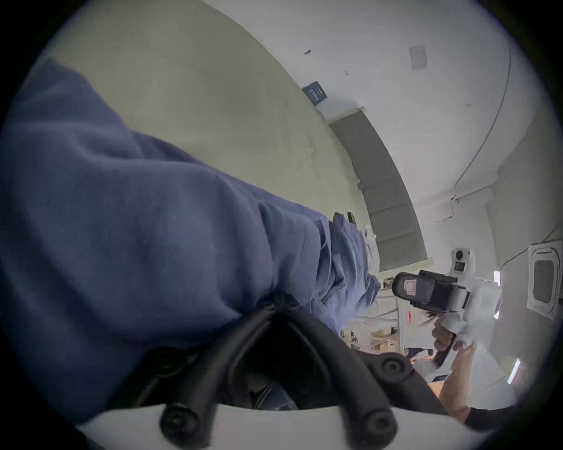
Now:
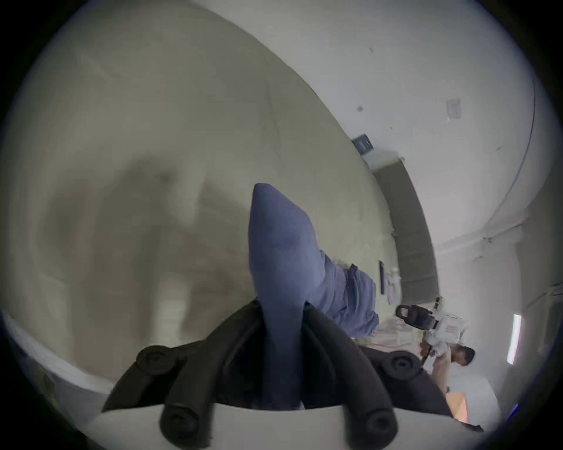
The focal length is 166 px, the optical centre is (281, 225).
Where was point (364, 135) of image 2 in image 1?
[316, 83]
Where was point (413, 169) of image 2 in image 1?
[375, 122]
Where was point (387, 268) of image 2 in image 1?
[360, 226]
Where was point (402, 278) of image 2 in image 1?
[377, 236]
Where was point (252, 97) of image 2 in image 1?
out of view
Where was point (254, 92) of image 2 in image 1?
out of view
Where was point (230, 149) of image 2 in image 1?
out of view
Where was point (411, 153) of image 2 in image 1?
[371, 103]
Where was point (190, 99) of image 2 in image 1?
out of view
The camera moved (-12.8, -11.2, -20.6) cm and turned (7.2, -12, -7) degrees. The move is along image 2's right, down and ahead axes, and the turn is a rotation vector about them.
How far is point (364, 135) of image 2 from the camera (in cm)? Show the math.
Match in image 1: (316, 83)
Lens distortion: too large to triangulate
Estimated depth ≈ 108.5 cm
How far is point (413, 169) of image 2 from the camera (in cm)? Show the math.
Match in image 1: (375, 122)
Lens distortion: too large to triangulate
Estimated depth ≈ 129.9 cm
